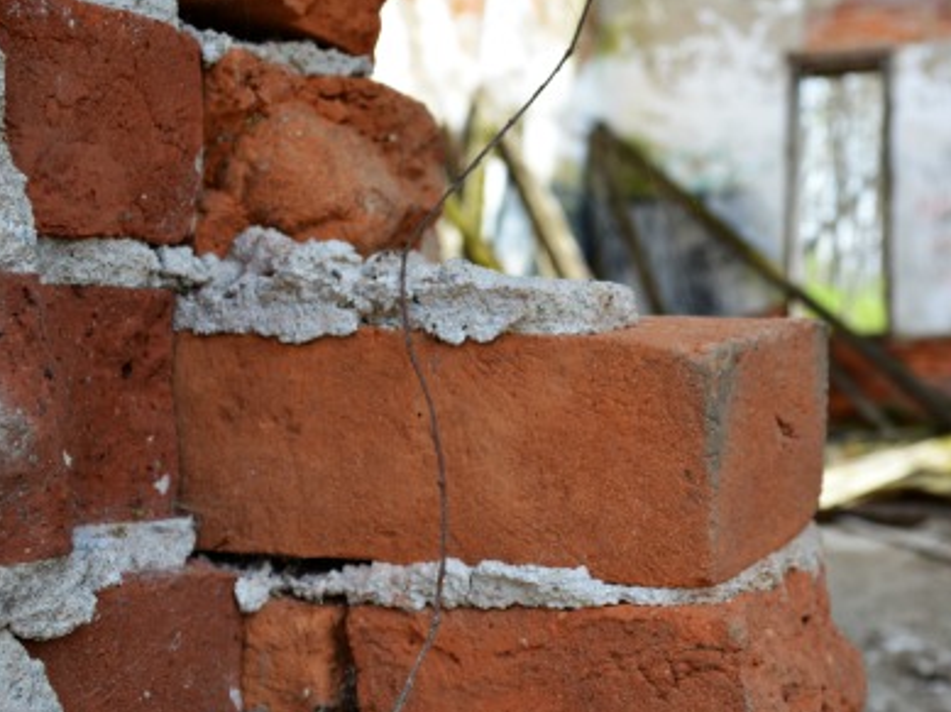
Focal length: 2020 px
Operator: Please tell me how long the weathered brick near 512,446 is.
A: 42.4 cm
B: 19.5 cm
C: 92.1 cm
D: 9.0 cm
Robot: B
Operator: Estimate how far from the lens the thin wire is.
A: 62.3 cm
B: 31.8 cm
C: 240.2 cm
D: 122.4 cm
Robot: A
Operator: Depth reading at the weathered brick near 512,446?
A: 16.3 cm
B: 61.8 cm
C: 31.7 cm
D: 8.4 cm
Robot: B
